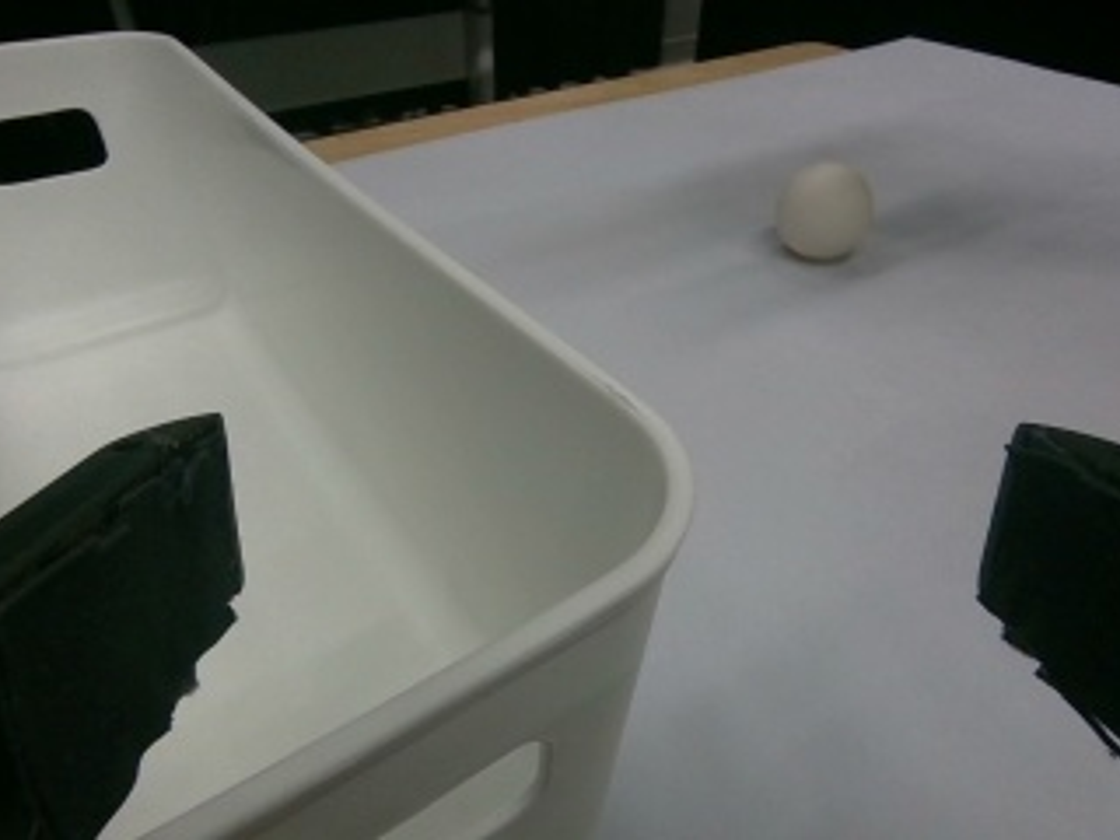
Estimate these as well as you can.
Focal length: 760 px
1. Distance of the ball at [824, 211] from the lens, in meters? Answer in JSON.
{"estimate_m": 0.314}
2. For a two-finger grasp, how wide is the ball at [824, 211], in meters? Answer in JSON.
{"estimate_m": 0.040}
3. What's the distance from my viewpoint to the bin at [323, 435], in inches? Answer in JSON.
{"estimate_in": 9.1}
